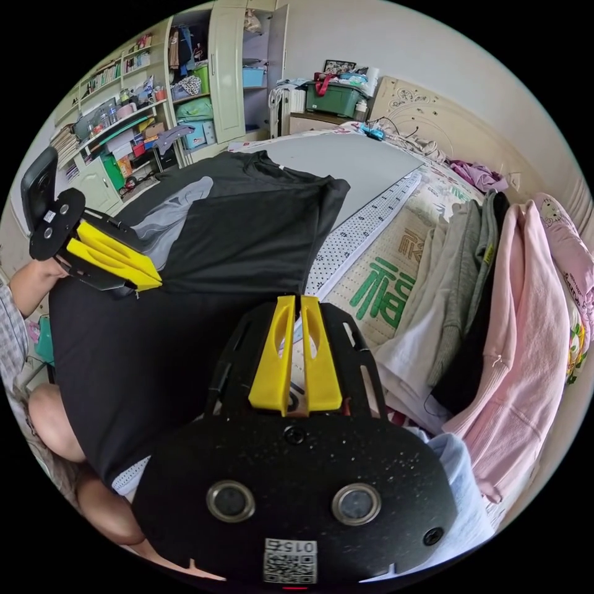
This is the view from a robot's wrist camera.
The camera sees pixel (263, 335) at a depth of 8.5 centimeters.
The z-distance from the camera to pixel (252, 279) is 19.2 centimeters.
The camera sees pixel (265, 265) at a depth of 20.0 centimeters.
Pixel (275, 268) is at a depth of 20.0 centimeters.
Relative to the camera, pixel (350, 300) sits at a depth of 20.3 centimeters.
